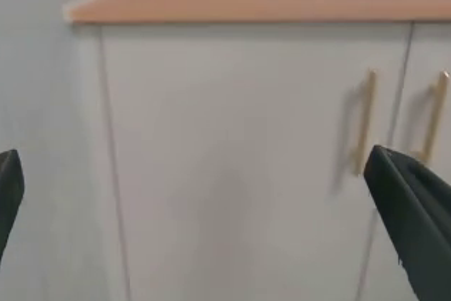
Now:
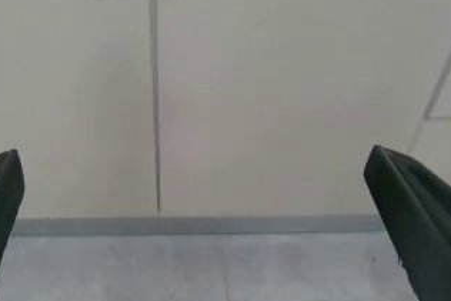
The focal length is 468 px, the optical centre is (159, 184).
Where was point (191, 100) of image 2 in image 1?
[392, 284]
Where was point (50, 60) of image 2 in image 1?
[274, 239]
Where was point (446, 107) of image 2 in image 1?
out of view
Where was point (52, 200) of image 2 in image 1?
out of view
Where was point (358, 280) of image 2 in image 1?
out of view
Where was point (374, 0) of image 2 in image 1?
out of view
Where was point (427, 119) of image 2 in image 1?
out of view
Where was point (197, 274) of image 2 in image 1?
out of view
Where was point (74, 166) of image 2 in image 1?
out of view
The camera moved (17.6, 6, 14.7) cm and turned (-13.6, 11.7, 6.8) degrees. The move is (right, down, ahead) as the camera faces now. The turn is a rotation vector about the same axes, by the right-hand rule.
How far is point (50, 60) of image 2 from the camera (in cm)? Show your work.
Same point in image 1: (274, 239)
Lens distortion: small
Without the rotation = (274, 239) rotated by (13.6, -11.7, -6.8) degrees = (175, 119)
Parallax in x = 175 - 50 = 125 px
Pixels from centre = 175 - 159 = 16 px
Depth = (focal length * move right - pixels from centre * move ahead) / parallax = (468 * 17.6 - 16 * 14.7) / 125 = (8236.8 - 235.2) / 125 = 8001.6 / 125 = 64.0 cm
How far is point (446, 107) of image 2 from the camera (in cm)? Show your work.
Same point in image 1: out of view, so can't triangulate
Estimated depth ≈ 69.0 cm
